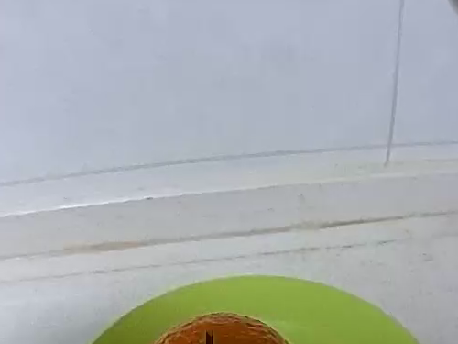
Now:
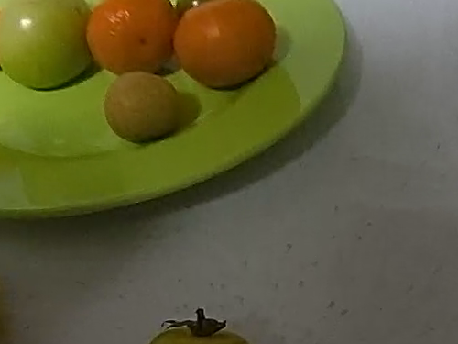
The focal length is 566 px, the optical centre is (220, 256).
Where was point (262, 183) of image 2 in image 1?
out of view
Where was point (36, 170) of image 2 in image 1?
out of view
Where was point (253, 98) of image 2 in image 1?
out of view
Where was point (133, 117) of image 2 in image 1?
out of view
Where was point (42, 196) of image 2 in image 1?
out of view
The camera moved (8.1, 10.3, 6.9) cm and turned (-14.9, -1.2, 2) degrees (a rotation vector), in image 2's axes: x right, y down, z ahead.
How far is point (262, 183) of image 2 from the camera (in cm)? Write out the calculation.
Same point in image 1: out of view, so can't triangulate
Estimated depth ≈ 20.4 cm
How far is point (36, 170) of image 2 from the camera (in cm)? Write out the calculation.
Same point in image 1: out of view, so can't triangulate
Estimated depth ≈ 20.1 cm
